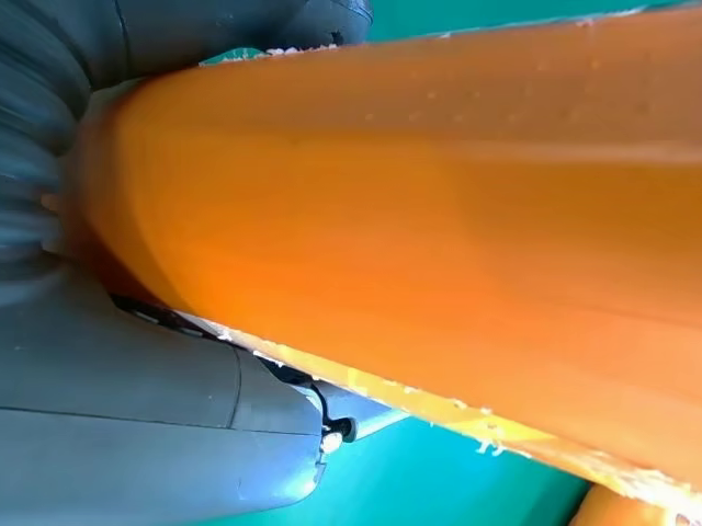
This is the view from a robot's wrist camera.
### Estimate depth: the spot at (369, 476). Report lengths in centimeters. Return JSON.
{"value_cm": 26.5}

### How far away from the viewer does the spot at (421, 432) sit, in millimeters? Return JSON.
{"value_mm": 280}

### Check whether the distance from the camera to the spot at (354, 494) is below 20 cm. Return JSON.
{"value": false}

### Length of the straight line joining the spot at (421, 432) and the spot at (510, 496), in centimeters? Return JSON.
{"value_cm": 11.7}

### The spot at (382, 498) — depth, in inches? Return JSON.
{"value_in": 10.8}

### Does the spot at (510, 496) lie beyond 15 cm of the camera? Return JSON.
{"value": true}

